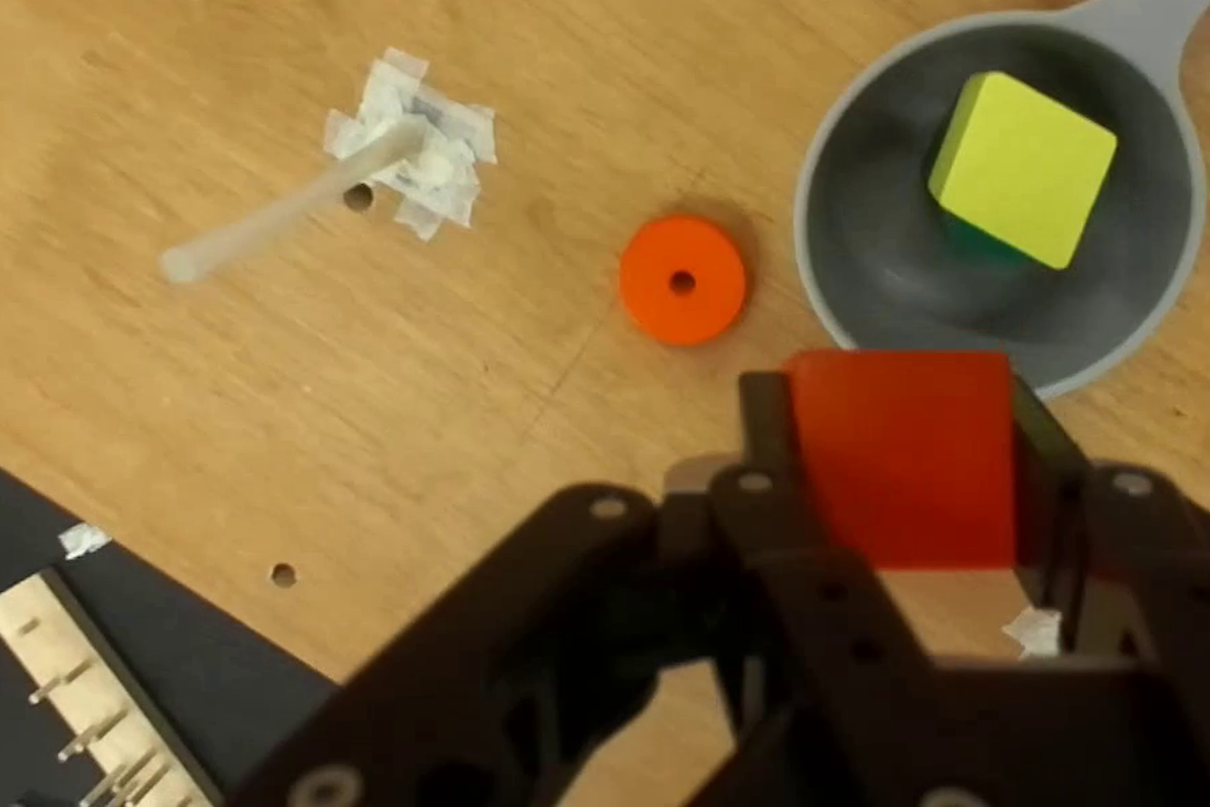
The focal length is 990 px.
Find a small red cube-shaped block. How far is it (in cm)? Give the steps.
Position in the image: (903, 412)
Endpoints: (900, 353), (900, 568)
Apparent size = 568 - 353 = 215 px
Actual size ≈ 3.1 cm
Depth = focal length · actual size / apparent size = 990 · 3.1 / 215 = 14.3 cm
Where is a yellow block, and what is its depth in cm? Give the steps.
Position in the image: (1024, 160)
Endpoints: (986, 231), (1056, 101)
Apparent size = √((1056 - 986)² + (231 - 101)²) = 148 px
Actual size ≈ 2.9 cm
Depth = focal length · actual size / apparent size = 990 · 2.9 / 148 = 19.4 cm
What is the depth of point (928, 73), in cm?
23.7
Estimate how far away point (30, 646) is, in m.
0.636
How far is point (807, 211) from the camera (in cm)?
22.3
